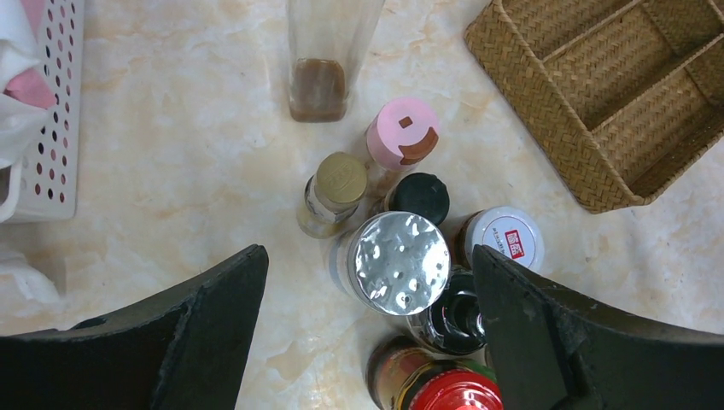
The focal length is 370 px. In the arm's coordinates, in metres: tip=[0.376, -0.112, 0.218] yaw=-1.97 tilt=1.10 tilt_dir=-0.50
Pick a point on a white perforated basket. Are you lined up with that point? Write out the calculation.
White perforated basket: at (38, 179)
Where the gripper would land, going straight down: (349, 261)
Gap right in the image: about -0.208 m
Gap up in the image: about 0.058 m
Image right, in the arm's axes = (cos(yaw), sin(yaw)) = (cos(-1.97), sin(-1.97)) = (-0.389, -0.921)
Image up, in the arm's axes = (-sin(yaw), cos(yaw)) = (0.921, -0.389)
Move = gap right * image right + gap up * image up = -0.208 * (-0.389, -0.921) + 0.058 * (0.921, -0.389) = (0.134, 0.169) m
New position = tip + move = (0.376, -0.112) + (0.134, 0.169) = (0.510, 0.057) m
Distance to move = sqrt(0.134^2 + 0.169^2) = 0.216 m
Lined up (within 0.02 m)? 0.216 >= 0.02, so no
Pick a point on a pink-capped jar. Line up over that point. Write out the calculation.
Pink-capped jar: at (400, 136)
Where the gripper would land, going straight down: (349, 261)
Gap right in the image: about 0.040 m
Gap up in the image: about 0.090 m
Image right, in the arm's axes = (cos(yaw), sin(yaw)) = (cos(-1.97), sin(-1.97)) = (-0.389, -0.921)
Image up, in the arm's axes = (-sin(yaw), cos(yaw)) = (0.921, -0.389)
Move = gap right * image right + gap up * image up = 0.040 * (-0.389, -0.921) + 0.090 * (0.921, -0.389) = (0.067, -0.072) m
New position = tip + move = (0.376, -0.112) + (0.067, -0.072) = (0.443, -0.184) m
Distance to move = sqrt(0.067^2 + (-0.072)^2) = 0.098 m
Lined up before moving (within 0.02 m)? 0.098 >= 0.02, so no
